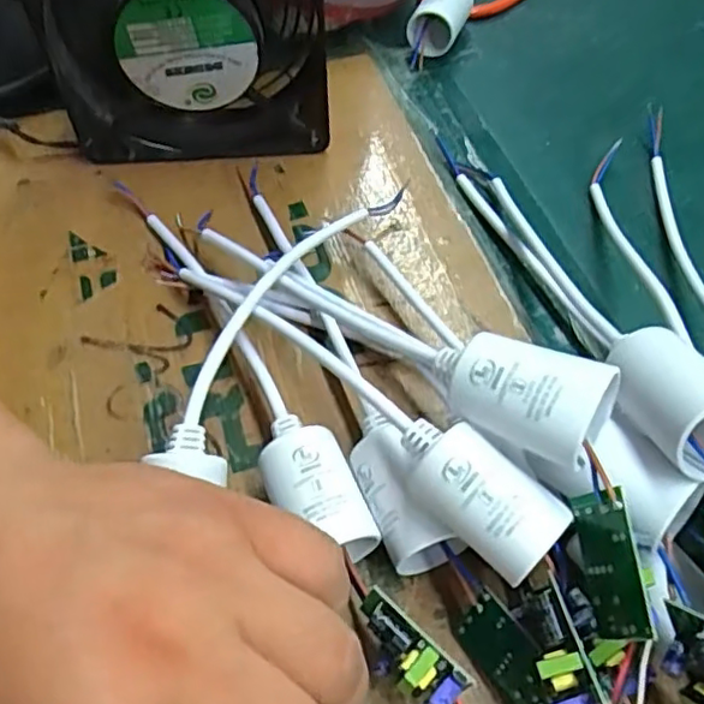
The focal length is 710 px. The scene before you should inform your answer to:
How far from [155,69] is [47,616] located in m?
0.240

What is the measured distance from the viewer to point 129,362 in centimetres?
29.0

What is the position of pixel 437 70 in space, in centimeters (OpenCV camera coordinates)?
(4.9, -16.2, 40.3)

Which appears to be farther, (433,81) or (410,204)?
(433,81)

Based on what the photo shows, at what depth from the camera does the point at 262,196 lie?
334 millimetres

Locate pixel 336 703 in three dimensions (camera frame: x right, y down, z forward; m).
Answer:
(-0.004, 0.086, 0.177)

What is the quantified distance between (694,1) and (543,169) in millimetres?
210

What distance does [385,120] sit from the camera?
0.374 m

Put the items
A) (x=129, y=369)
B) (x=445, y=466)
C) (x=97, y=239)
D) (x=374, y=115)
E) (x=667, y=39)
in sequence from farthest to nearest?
(x=667, y=39)
(x=374, y=115)
(x=97, y=239)
(x=129, y=369)
(x=445, y=466)

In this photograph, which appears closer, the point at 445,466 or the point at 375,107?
the point at 445,466

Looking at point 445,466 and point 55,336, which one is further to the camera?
point 55,336

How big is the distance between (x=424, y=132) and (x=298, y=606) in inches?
10.52

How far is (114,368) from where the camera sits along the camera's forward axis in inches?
11.34

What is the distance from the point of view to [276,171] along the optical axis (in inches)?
13.83

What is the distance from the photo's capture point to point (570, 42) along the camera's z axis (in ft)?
1.378

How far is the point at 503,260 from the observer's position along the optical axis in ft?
1.061

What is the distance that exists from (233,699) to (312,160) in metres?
0.263

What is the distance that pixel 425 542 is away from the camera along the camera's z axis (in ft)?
0.718

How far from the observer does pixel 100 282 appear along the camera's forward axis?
12.37 inches

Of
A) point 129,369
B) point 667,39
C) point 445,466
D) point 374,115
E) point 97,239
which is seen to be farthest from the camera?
point 667,39

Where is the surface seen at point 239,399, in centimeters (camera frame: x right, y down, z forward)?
(-4.4, 1.8, 28.0)

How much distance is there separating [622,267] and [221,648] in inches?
9.46
